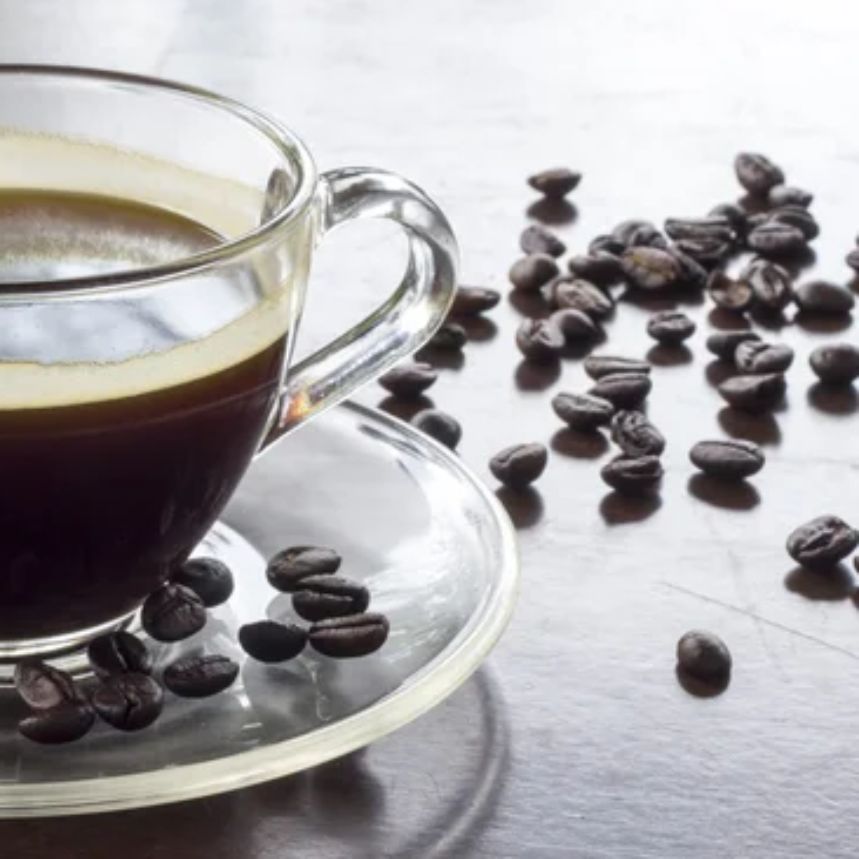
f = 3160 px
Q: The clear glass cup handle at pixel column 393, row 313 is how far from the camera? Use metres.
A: Approx. 0.444 metres
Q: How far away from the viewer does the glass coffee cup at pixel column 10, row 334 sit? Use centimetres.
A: Approx. 38.5 centimetres
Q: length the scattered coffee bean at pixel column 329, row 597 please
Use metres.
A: Approx. 0.010 metres
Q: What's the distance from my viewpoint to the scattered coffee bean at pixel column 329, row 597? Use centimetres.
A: Approx. 42.6 centimetres
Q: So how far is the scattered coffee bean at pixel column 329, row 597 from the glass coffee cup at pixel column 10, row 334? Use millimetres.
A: Approx. 68 millimetres
